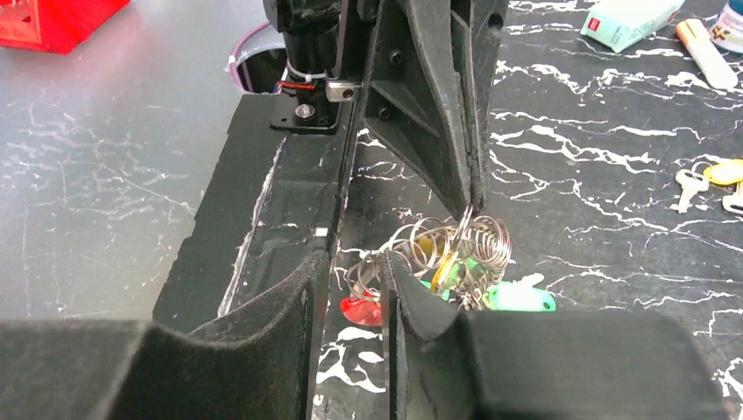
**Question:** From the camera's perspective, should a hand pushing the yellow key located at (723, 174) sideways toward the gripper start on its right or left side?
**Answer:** right

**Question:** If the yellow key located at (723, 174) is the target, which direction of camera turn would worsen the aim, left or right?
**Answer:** left

